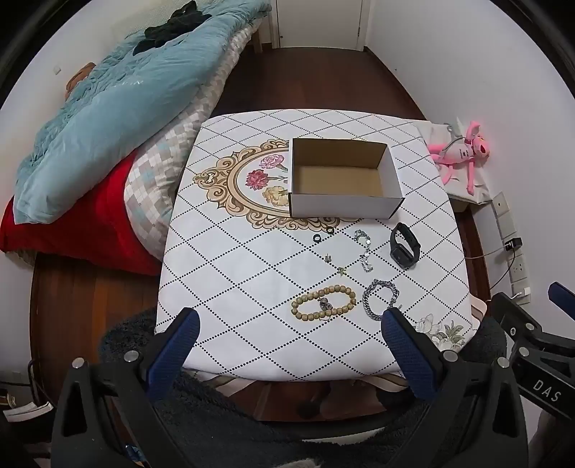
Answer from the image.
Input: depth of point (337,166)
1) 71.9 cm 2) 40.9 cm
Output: 2
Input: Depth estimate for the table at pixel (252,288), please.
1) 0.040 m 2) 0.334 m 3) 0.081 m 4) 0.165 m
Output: 2
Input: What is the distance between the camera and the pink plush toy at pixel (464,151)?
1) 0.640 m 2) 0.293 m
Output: 1
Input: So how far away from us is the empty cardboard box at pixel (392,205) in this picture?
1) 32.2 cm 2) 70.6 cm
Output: 1
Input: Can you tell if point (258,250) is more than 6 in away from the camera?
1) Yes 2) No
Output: 1
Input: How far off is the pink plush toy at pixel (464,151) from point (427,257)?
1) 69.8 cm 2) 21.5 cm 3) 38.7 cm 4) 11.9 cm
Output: 1
